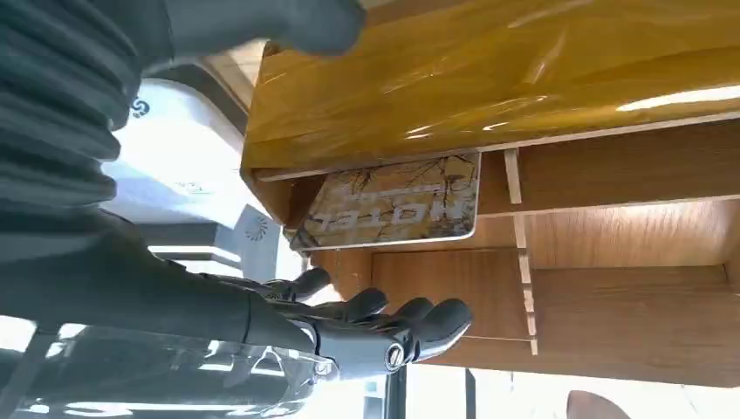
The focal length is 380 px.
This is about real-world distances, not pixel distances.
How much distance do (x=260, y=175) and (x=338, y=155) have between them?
0.036 metres

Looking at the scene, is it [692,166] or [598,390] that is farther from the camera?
[598,390]

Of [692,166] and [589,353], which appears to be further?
[589,353]

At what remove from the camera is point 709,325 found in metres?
0.207

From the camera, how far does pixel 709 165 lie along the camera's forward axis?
11.5 cm

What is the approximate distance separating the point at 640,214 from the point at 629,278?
0.064 meters

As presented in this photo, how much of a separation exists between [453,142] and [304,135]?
5.5 cm

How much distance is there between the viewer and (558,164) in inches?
5.27

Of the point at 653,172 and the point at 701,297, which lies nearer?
the point at 653,172

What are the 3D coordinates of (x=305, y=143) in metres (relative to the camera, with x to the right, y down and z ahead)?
(-0.024, -0.025, 0.139)

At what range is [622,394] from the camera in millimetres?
670

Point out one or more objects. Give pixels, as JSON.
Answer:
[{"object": "card", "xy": [393, 202]}]

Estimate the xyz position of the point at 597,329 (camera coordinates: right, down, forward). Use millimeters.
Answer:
(143, 74, 237)

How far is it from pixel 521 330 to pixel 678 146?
0.453 feet

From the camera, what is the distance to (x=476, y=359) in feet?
0.820

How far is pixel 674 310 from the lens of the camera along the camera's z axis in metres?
0.220

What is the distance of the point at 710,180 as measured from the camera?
114mm

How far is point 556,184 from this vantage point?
5.15 inches
